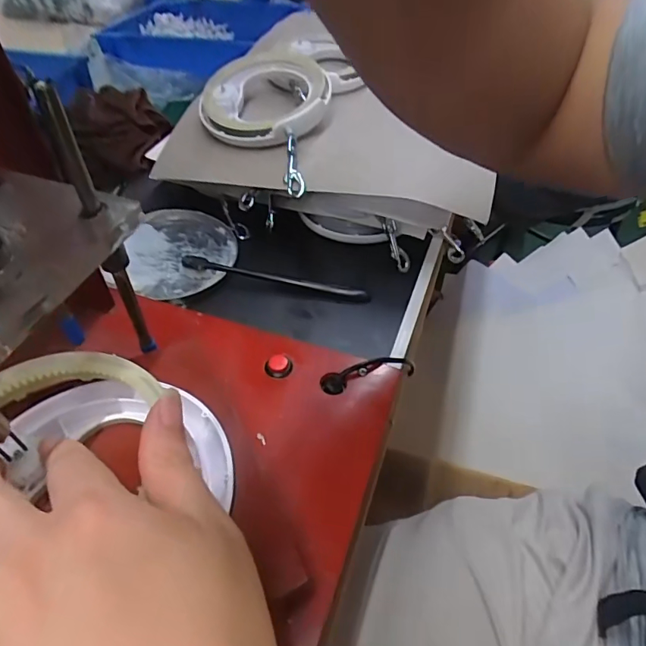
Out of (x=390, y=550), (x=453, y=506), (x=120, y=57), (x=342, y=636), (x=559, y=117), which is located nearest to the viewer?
(x=559, y=117)

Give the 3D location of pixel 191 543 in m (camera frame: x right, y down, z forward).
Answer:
(-0.045, 0.075, 0.164)

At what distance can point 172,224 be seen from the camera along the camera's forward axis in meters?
0.502

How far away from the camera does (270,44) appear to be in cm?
49.9

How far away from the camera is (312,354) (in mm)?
342

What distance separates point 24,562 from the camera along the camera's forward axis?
155 millimetres

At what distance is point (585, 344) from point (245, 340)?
768 millimetres

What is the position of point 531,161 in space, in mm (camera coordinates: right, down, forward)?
(111, -86, 258)

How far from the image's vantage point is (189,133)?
19.36 inches

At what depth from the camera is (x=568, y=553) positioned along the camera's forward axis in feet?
1.294

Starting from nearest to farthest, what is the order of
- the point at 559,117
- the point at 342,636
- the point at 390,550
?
the point at 559,117 → the point at 342,636 → the point at 390,550

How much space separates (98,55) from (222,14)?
21.9 cm

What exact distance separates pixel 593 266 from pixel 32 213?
0.910 meters

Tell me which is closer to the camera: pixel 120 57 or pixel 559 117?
pixel 559 117

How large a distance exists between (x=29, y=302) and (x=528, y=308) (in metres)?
0.926

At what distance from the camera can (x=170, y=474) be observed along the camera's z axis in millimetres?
190

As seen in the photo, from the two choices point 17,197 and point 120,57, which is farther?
point 120,57

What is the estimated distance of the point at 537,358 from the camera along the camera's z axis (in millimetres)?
945

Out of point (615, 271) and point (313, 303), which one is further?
point (615, 271)

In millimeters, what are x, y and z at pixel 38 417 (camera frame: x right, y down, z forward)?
(-155, 51, 263)

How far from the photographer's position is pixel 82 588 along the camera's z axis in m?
0.147

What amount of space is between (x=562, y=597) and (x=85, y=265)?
40.6 centimetres

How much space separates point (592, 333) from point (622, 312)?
0.063m
